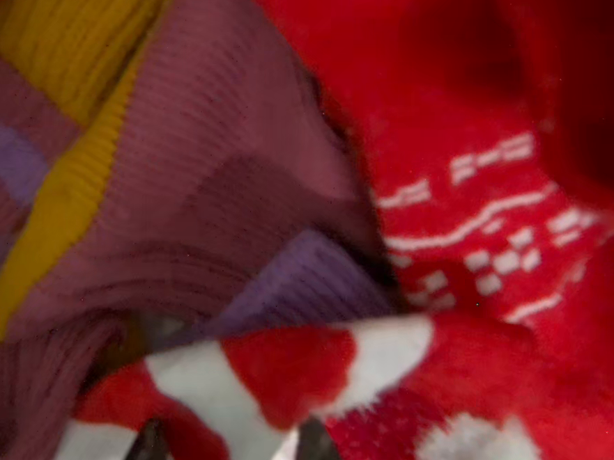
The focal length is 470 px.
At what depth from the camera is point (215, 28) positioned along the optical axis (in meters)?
0.07

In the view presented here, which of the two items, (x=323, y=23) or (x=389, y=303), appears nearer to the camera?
(x=323, y=23)

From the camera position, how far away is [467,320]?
91 millimetres

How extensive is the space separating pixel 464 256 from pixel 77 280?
6.8cm

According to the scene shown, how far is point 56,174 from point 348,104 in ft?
0.16

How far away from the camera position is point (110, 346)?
0.331ft

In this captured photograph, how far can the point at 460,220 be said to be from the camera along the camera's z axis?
3.30 inches

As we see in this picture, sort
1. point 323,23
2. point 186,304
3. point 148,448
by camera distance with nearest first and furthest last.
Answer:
1. point 323,23
2. point 148,448
3. point 186,304

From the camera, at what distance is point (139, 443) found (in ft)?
0.28

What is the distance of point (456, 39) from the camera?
0.06m

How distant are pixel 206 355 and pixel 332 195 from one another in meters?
0.04

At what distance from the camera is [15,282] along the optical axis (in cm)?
7.9

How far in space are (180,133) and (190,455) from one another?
2.27 inches

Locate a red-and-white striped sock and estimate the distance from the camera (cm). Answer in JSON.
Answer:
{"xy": [247, 378], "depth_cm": 9.0}

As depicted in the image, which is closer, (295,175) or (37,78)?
(37,78)

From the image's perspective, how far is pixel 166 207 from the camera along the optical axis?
80mm

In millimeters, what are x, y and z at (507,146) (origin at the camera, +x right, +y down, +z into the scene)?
(29, -12, 76)

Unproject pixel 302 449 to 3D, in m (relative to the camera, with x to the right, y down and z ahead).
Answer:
(-0.002, 0.037, 0.091)
